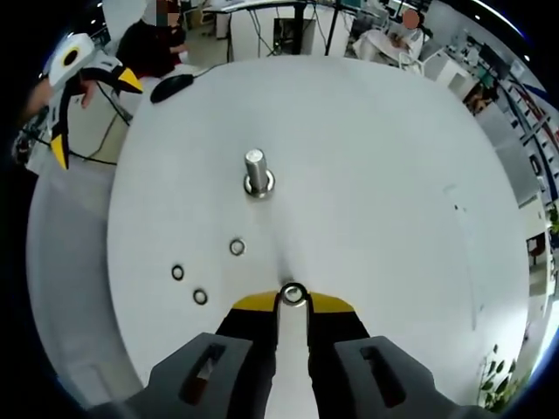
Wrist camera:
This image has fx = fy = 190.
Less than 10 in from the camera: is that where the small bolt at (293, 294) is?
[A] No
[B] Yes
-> [B]
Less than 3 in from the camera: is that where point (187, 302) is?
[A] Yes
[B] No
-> [B]
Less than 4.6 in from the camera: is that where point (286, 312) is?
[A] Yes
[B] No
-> [B]
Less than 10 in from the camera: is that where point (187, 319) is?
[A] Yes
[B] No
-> [A]
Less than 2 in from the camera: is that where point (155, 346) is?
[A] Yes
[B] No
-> [B]
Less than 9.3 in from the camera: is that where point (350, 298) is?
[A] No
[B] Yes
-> [B]
